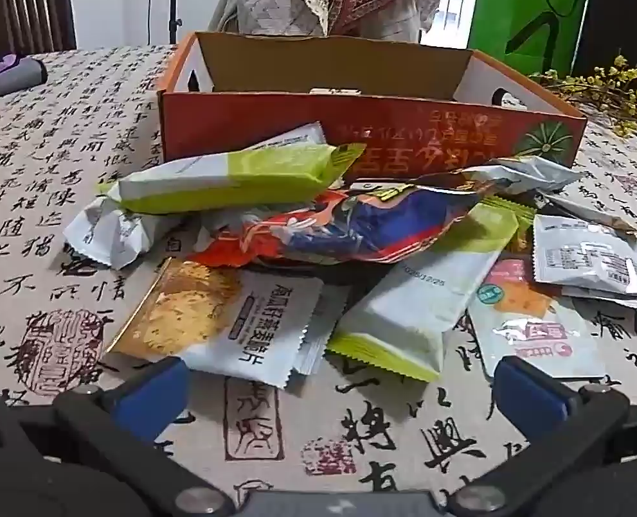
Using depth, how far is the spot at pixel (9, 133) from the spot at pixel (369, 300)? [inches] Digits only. 15.6
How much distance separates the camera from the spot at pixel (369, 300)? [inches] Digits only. 8.5
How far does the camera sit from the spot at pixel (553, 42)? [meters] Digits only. 0.653
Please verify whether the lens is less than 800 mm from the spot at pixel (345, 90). yep
